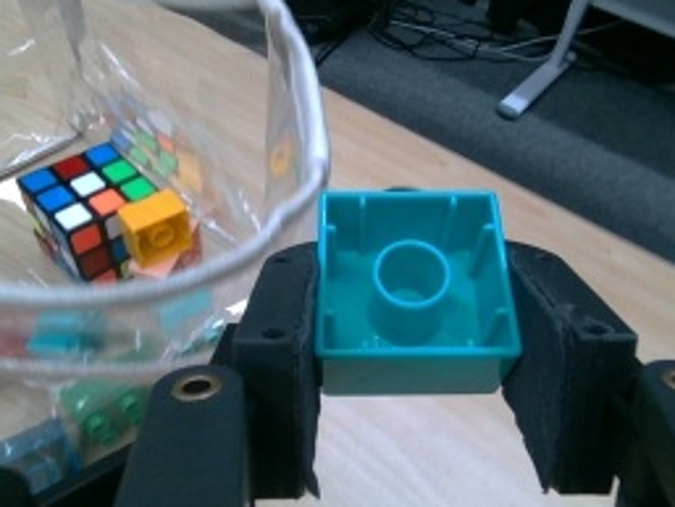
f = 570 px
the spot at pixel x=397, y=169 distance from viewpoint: 46 centimeters
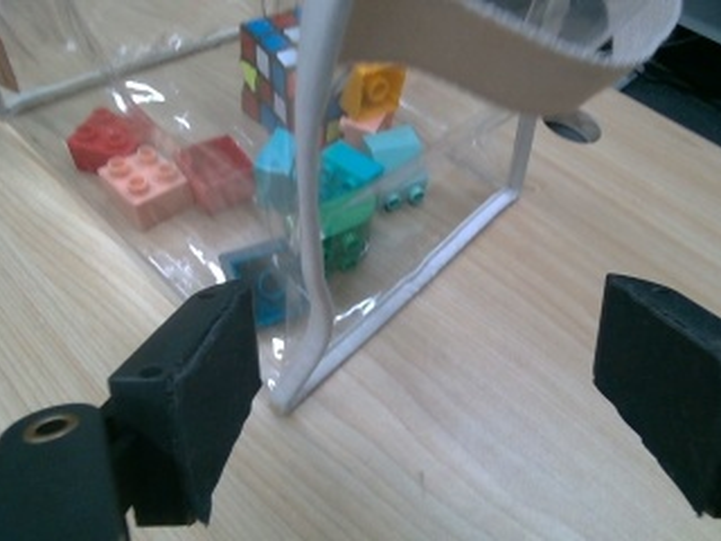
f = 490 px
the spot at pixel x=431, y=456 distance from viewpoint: 20 centimeters
